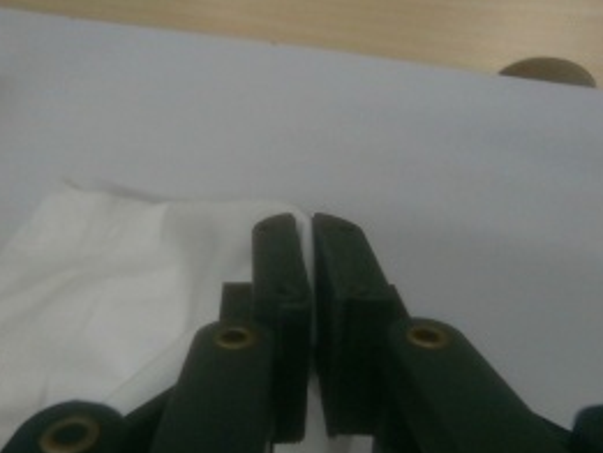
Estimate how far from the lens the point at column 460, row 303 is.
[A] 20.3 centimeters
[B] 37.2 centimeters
[A] 20.3 centimeters

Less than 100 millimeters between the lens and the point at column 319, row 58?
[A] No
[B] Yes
[A] No

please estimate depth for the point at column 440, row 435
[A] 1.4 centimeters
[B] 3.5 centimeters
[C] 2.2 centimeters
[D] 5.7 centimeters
[D] 5.7 centimeters

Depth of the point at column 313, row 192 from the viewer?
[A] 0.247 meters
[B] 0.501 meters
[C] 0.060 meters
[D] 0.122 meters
[A] 0.247 meters

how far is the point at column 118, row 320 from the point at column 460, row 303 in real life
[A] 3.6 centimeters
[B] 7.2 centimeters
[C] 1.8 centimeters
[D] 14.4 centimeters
[D] 14.4 centimeters

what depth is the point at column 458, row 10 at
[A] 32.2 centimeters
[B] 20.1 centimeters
[A] 32.2 centimeters

